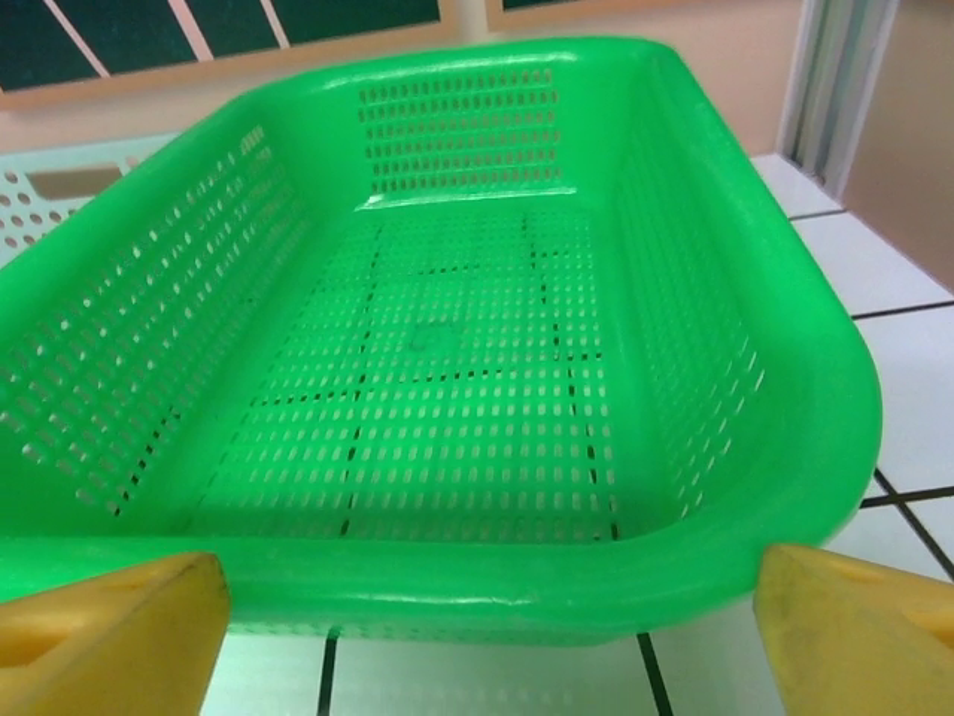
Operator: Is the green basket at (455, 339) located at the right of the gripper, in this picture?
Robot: no
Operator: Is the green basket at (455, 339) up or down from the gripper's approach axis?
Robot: Go down.
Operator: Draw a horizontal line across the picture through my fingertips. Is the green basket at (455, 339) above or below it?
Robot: The green basket at (455, 339) appears above the fingertips in the picture.
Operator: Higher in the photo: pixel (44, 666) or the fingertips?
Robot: In the photo, the fingertips appear higher than pixel (44, 666).
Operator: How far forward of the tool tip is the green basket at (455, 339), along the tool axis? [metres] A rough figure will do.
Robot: Roughly 0.21m ahead of the tips.
